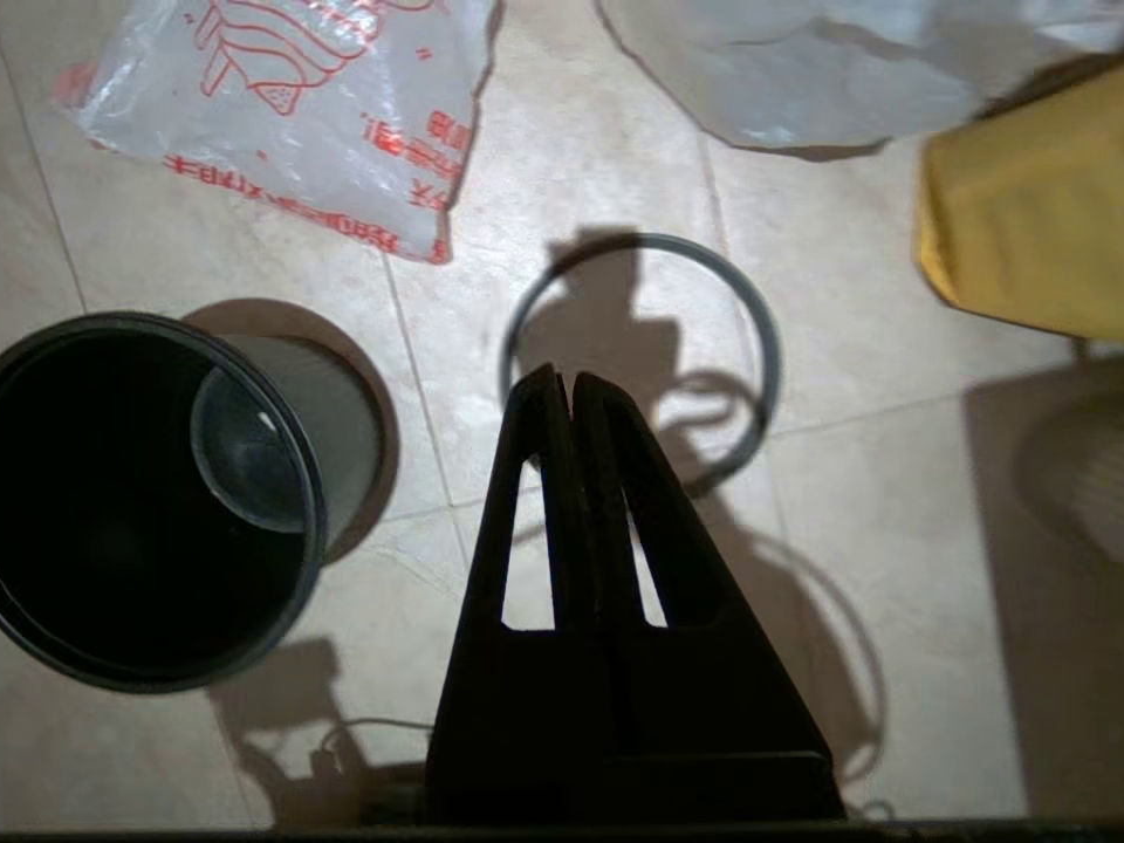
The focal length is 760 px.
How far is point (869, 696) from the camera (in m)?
0.731
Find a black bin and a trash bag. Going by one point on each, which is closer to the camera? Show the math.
Black bin: at (163, 464), depth ≈ 69.6 cm
Trash bag: at (293, 101), depth ≈ 57.4 cm
Depths: 57.4 < 69.6
Closer to the camera: trash bag
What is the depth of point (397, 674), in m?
0.770
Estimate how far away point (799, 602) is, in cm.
71.6
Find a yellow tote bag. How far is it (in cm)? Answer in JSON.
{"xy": [1089, 194], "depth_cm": 46.4}
